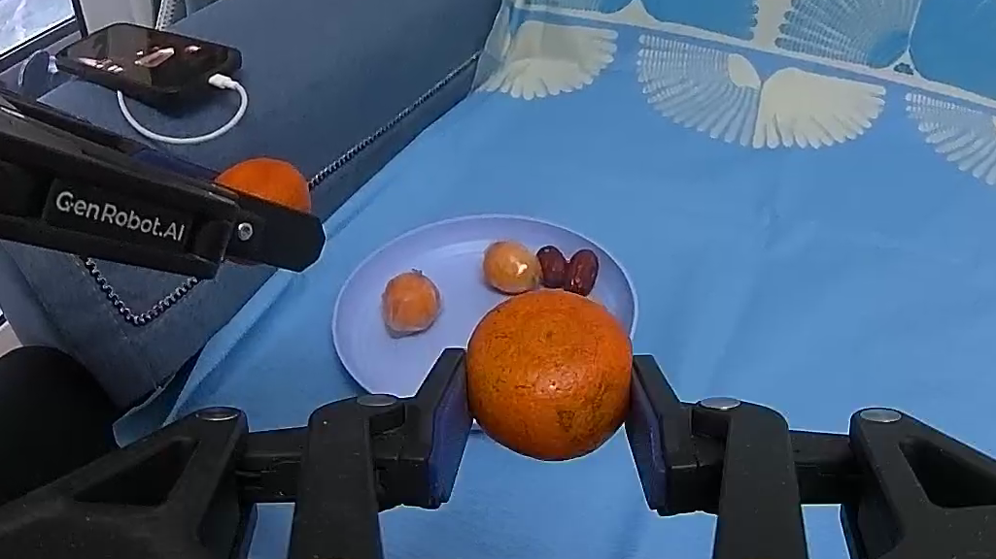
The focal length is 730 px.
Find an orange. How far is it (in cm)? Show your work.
Pixel: (550, 375)
Edge pixels: (466, 374), (632, 374)
Size in pixels = 632 − 466 = 166 px
Physical size ≈ 3.0 cm
Depth = focal length × physical size ÷ size in pixels = 730 × 3.0 ÷ 166 = 13.2 cm
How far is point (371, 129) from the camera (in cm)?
64.2
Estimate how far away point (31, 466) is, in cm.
32.9
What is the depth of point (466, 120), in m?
0.729
